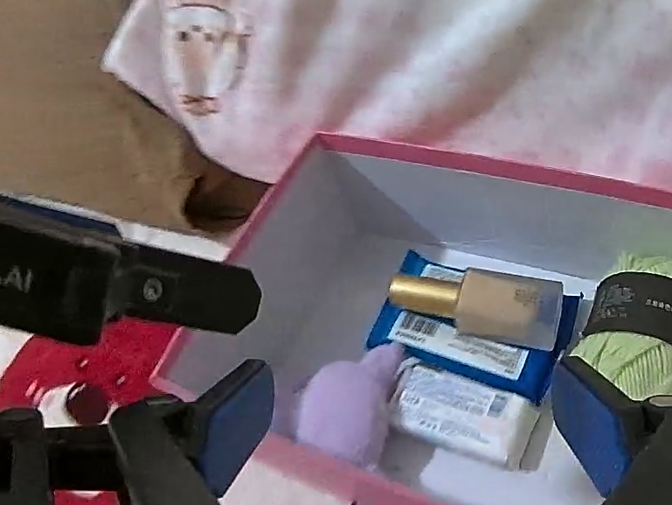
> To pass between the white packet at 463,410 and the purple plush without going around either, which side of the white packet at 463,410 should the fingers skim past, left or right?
Left
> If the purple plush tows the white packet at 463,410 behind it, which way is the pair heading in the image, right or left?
Left
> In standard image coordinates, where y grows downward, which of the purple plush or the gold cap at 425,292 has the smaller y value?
The gold cap
